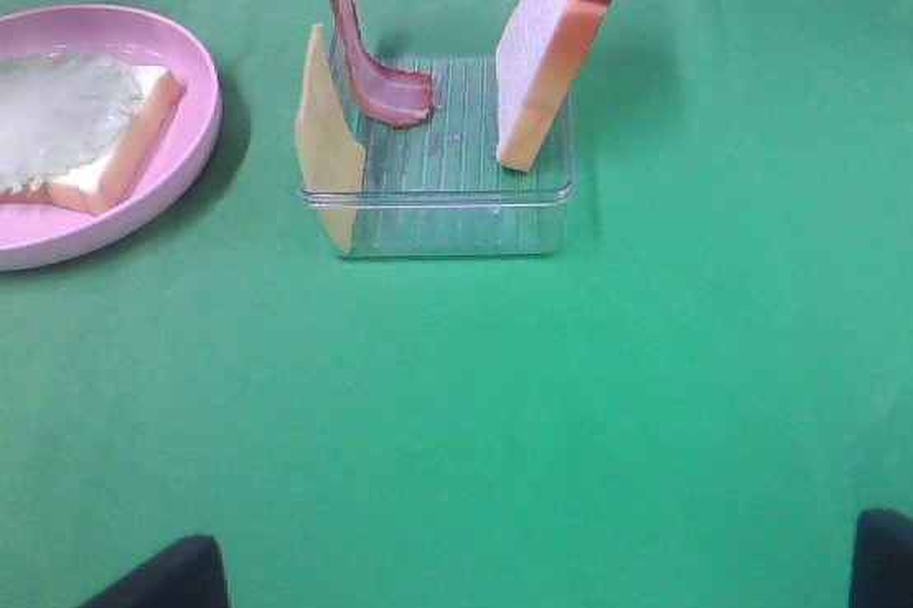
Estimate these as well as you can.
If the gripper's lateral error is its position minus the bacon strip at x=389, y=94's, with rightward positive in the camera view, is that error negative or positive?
Positive
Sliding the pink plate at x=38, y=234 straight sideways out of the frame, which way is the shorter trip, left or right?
Left
